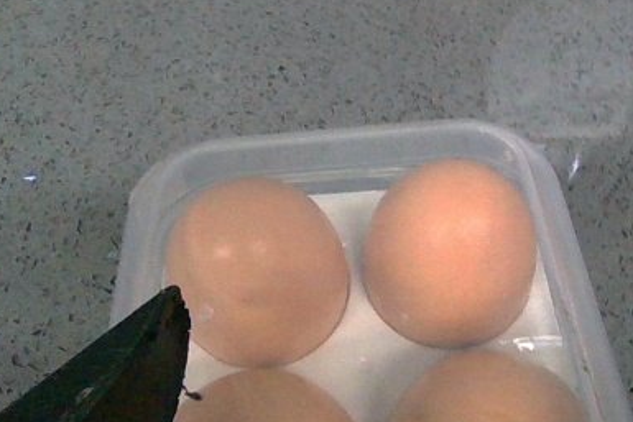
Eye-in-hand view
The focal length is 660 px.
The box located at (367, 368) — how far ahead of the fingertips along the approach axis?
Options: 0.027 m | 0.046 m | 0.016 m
0.027 m
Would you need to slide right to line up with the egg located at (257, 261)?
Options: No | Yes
No
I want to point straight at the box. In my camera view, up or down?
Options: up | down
down
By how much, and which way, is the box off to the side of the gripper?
left 0.015 m
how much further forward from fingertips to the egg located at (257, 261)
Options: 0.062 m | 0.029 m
0.029 m
